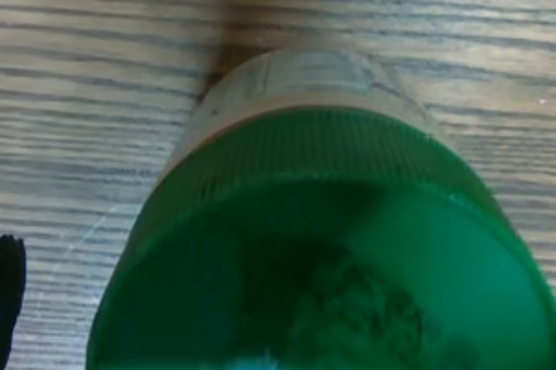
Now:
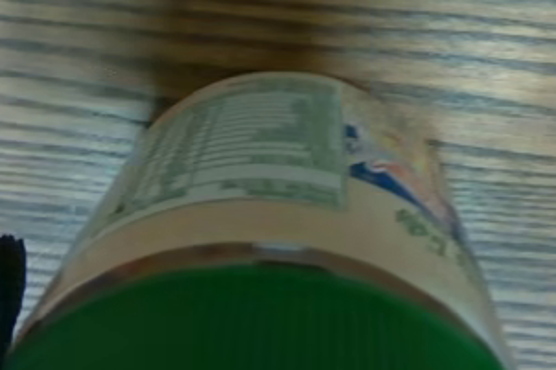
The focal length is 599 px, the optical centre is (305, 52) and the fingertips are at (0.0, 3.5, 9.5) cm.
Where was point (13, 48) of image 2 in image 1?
[98, 38]
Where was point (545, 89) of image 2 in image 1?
[506, 58]
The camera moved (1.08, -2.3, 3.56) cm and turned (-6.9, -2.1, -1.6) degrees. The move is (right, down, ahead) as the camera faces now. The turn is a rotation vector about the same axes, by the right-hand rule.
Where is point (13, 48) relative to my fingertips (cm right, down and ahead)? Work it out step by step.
Same point in image 1: (98, 38)
Lens distortion: small
With the camera's turn undone = (98, 38) rotated by (6.9, 2.1, 1.6) degrees = (122, -40)
Disparity in x = 122 - 13 = 109 px
Pixels from centre = 122 - 305 = -183 px
Depth = (focal length * move right - pixels from centre * move ahead) / disparity = (599 * 1.08 - (-183) * 3.56) / 109 = (646.92 - (-651.48)) / 109 = 1298.4 / 109 = 11.9 cm
Right of the camera = (x - centre x) * depth / focal length = (13 - 305) * 11.9 / 599 = -5.8 cm
Down from the camera = (y - centre y) * depth / focal length = (48 - 52) * 11.9 / 599 = -0.1 cm
Offset = (right, down, depth) - fingertips = (-5.8, -0.1, 11.9) - (0.0, 3.5, 9.5) = (-5.8, -3.6, 2.4) cm
Would closing now pinch that exact spot? no
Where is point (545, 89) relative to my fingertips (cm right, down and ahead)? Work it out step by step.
Same point in image 1: (506, 58)
Lens distortion: small
With the camera's turn undone = (506, 58) rotated by (6.9, 2.1, 1.6) degrees = (533, -9)
Disparity in y = -9 - 89 = -98 px
Pixels from centre = -9 - 52 = -61 px
Depth = (focal length * move down - pixels from centre * move ahead) / disparity = (599 * (-2.3) - (-61) * 3.56) / (-98) = (-1377.7 - (-217.16)) / (-98) = -1160.54 / (-98) = 11.8 cm
Right of the camera = (x - centre x) * depth / focal length = (545 - 305) * 11.8 / 599 = 4.7 cm
Down from the camera = (y - centre y) * depth / focal length = (89 - 52) * 11.8 / 599 = 0.7 cm
Offset = (right, down, depth) - fingertips = (4.7, 0.7, 11.8) - (0.0, 3.5, 9.5) = (4.7, -2.8, 2.3) cm
Would closing now pinch that exact spot? no
